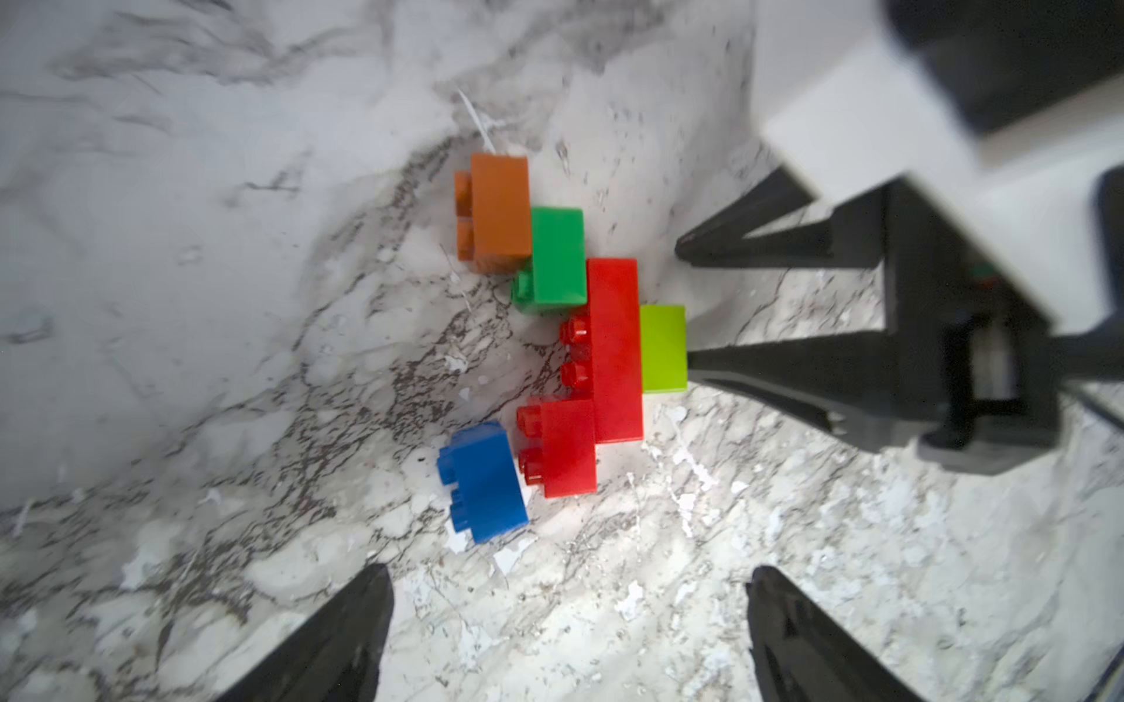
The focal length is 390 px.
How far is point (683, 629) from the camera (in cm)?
18.5
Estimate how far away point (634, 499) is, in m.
0.179
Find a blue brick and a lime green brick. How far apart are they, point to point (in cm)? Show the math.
Blue brick: at (477, 481), depth ≈ 12.7 cm
Lime green brick: at (653, 320), depth ≈ 14.7 cm
Gap across the image ≈ 7.9 cm
Depth gap = 14.7 - 12.7 = 2.0 cm
Total distance = √(gap across the image² + depth gap²) = √(7.9² + 2.0²) = 8.1 cm
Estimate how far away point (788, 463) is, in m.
0.203
